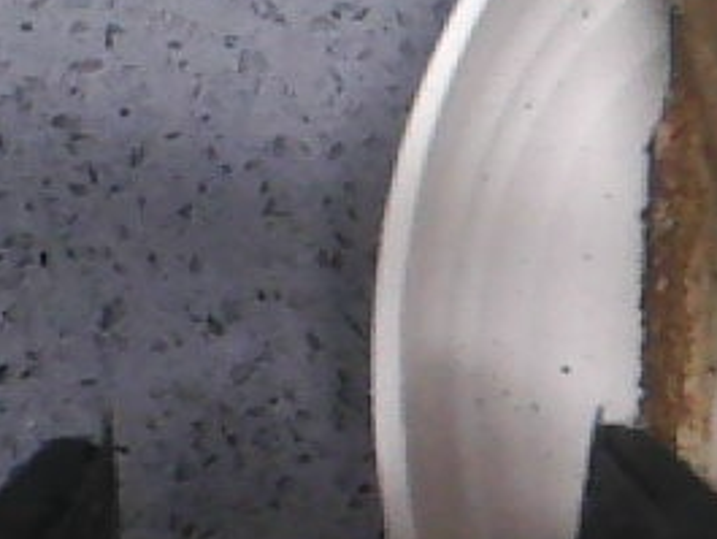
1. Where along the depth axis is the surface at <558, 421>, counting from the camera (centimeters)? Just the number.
17.4
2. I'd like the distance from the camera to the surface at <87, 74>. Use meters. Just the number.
0.172
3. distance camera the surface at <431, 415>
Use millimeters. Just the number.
157
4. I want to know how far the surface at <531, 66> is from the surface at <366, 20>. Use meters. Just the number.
0.024
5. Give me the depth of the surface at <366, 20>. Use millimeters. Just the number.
182
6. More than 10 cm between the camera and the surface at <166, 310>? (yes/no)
yes
